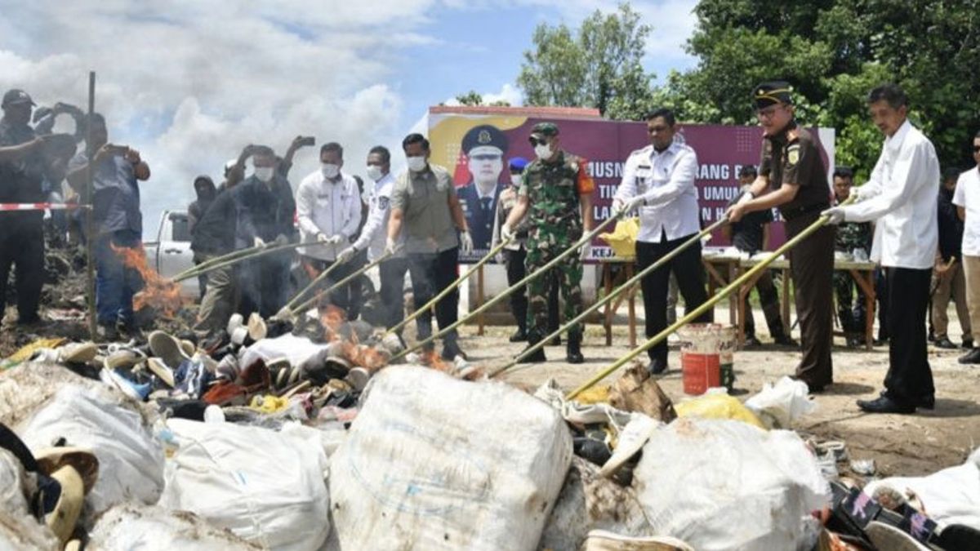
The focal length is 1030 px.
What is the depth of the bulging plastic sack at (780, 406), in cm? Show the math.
Edges: (761, 421), (805, 383)
True size ≈ 26.4 cm
Apparent size = √((805 − 761)² + (421 − 383)²) = 58 px
Depth = focal length × true size / apparent size = 1030 × 26.4 / 58 = 468.8 cm
